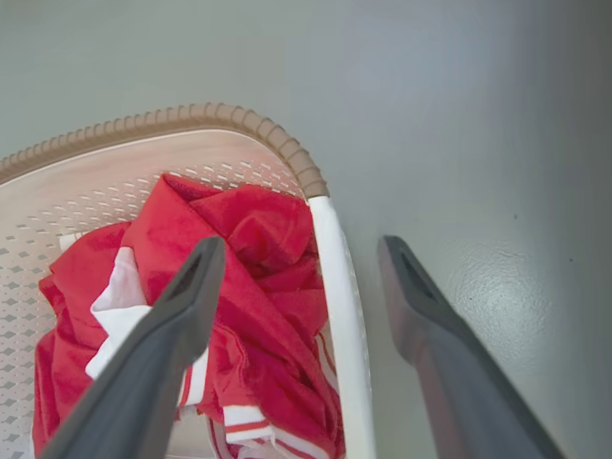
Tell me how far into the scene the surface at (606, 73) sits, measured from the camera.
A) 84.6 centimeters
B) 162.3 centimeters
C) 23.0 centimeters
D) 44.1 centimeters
C)
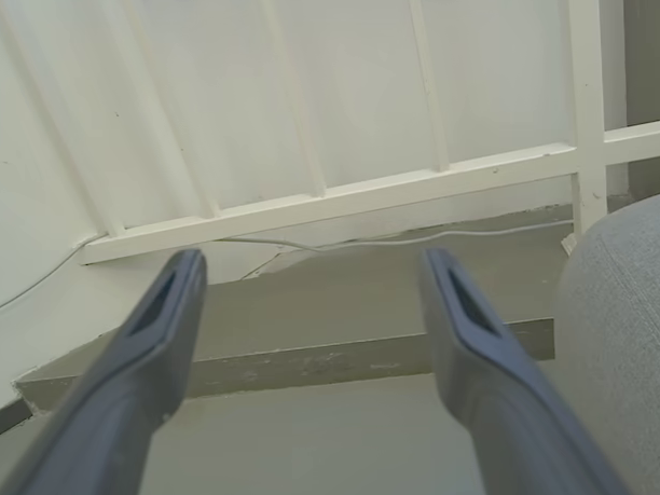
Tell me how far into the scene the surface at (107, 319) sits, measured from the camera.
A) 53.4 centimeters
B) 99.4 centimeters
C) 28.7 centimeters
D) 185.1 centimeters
B)
